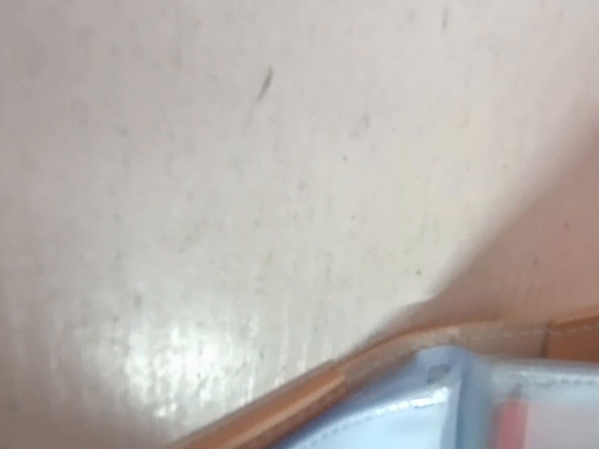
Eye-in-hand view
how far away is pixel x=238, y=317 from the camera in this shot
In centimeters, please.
7.6 centimeters
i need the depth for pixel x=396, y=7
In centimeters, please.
7.7 centimeters
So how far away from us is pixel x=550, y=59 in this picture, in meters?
0.101 meters
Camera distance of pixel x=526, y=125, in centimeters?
10.2 centimeters
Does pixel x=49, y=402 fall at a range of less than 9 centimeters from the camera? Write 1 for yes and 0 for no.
1
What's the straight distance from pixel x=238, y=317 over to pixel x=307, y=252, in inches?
0.5 inches
